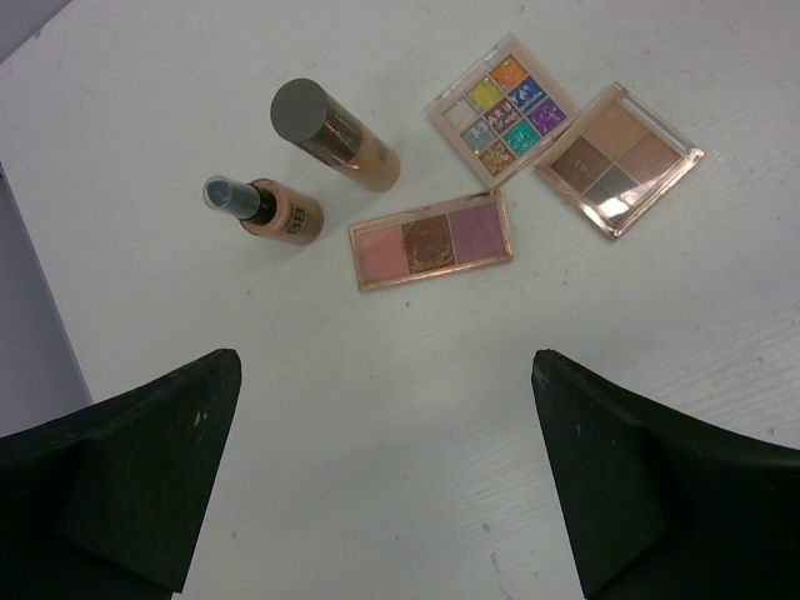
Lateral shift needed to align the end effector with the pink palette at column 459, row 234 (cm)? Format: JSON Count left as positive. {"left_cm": -4.2}
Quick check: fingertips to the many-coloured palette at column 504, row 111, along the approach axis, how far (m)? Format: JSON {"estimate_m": 0.208}
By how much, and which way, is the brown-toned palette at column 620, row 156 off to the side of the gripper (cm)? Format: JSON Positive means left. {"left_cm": -13.5}
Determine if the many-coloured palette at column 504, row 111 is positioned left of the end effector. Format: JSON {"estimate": false}
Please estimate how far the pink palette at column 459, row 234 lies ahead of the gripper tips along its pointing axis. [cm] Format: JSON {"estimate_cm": 15.3}
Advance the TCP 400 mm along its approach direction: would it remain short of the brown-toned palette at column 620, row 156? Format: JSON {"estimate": false}
